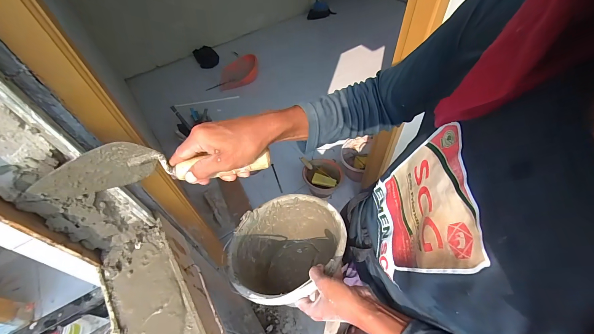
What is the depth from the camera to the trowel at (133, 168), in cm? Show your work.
Edge pixels: (27, 189), (270, 155)
Physical size parallel to the image plane ≈ 34.0 cm
Size in pixels = √((270 − 27)² + (189 − 155)²) = 245 px
Focal length ≈ 260 px
Depth = focal length × physical size / size in pixels = 260 × 34.0 / 245 = 36.1 cm
